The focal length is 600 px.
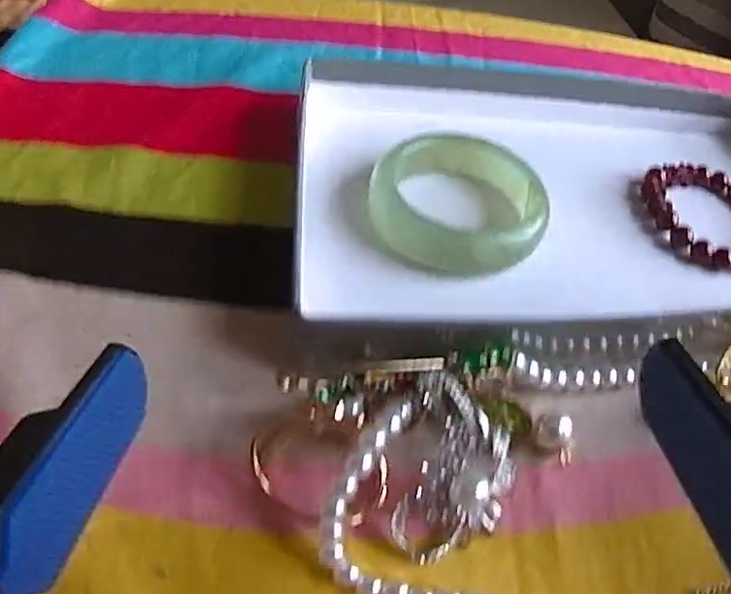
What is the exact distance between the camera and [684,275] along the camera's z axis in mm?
247

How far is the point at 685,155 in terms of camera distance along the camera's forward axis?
0.31 metres

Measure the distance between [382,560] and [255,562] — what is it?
0.04 metres

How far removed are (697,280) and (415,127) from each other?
0.532 feet

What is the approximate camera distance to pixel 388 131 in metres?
0.30

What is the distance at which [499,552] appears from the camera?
0.550ft

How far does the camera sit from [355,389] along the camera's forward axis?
0.582ft

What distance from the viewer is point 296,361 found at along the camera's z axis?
207 millimetres

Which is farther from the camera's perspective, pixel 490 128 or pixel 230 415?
pixel 490 128

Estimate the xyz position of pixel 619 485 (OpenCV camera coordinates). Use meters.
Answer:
(0.083, 0.067, 0.183)

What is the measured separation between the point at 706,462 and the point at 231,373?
15.4cm

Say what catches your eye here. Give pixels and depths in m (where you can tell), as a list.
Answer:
- green bangle [459, 203]
- white tray [328, 164]: 0.274 m
- red bead bracelet [707, 217]

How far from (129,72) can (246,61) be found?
0.241 ft

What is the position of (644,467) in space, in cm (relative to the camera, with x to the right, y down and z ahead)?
(9.4, 6.3, 18.7)

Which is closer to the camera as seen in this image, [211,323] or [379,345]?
[379,345]

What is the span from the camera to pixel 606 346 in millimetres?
203

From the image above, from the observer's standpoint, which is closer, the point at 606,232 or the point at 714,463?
the point at 714,463

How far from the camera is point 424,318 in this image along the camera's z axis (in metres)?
0.18
